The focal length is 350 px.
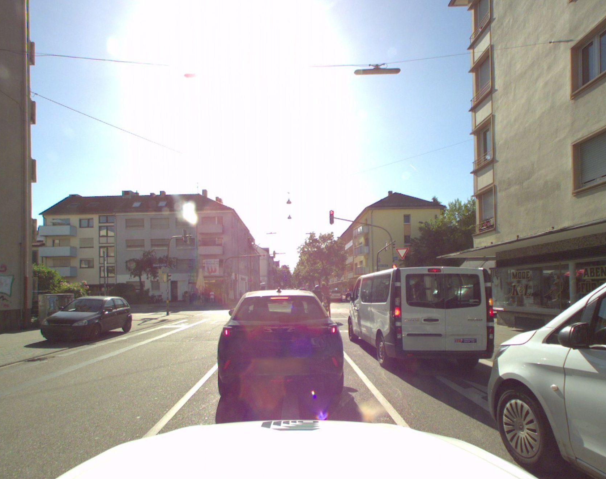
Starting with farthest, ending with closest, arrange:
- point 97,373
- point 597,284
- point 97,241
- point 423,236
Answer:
point 97,241, point 423,236, point 97,373, point 597,284

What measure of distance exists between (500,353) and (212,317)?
1844 cm

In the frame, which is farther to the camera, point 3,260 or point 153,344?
point 3,260

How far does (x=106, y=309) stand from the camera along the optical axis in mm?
11833

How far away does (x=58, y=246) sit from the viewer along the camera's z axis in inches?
1828

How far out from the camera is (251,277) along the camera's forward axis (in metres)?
68.6

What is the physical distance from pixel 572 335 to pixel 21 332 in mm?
16468

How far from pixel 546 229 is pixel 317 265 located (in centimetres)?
4950

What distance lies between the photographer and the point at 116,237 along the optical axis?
46.7 metres

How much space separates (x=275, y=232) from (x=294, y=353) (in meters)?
43.1

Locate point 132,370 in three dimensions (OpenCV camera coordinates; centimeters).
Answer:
(-345, 258, 659)

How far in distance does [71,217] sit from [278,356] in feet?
174

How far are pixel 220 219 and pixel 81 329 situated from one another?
37.9 meters

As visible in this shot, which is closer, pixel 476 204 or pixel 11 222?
pixel 11 222

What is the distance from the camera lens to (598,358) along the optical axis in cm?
234

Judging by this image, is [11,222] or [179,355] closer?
[179,355]

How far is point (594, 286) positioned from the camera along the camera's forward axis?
2.58 meters

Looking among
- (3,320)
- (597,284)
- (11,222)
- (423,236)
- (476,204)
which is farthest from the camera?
(423,236)

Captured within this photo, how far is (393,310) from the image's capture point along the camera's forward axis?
21.0 feet

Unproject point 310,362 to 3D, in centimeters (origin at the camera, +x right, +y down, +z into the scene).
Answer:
(9, 161, 446)

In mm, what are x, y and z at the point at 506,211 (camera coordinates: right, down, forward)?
(7598, -969, 13909)

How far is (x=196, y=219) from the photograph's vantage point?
155 ft

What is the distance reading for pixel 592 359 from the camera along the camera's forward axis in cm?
238
